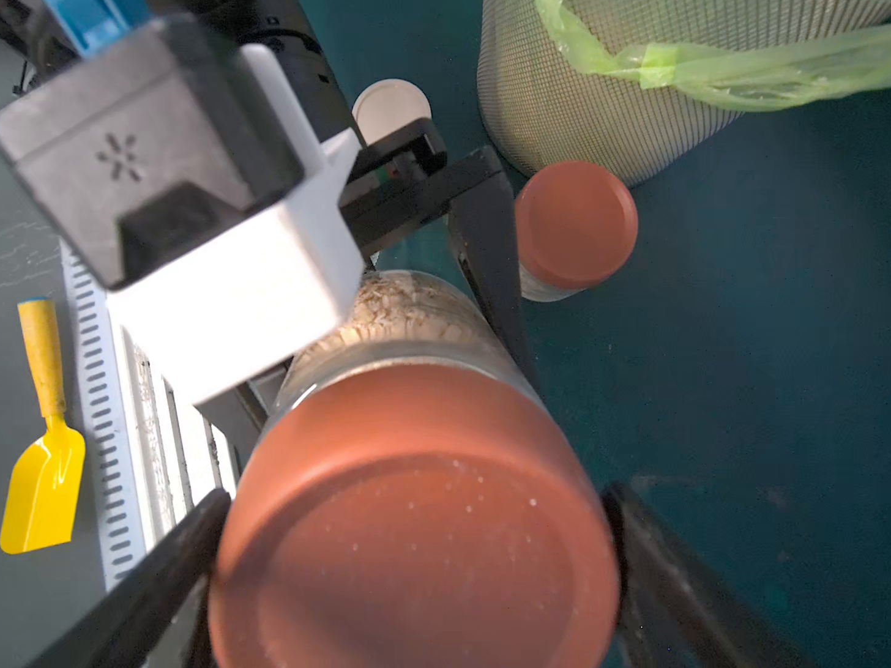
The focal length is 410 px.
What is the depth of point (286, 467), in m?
0.071
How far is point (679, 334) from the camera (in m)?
0.369
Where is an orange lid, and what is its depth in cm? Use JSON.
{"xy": [576, 208], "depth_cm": 28.3}
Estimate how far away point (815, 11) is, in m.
0.159
